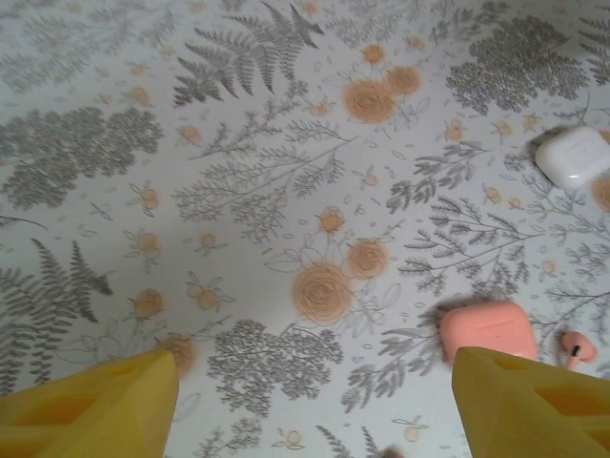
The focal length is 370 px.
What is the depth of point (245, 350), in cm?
24.1
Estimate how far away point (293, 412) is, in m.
0.229
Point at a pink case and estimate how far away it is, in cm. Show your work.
Position in the image: (487, 330)
Endpoints: (440, 334), (532, 329)
Size in the image = √((532 - 440)² + (334 - 329)²) = 92 px
True size ≈ 5.9 cm
Depth = focal length · true size / size in the image = 370 · 5.9 / 92 = 23.7 cm
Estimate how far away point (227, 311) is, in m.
0.249
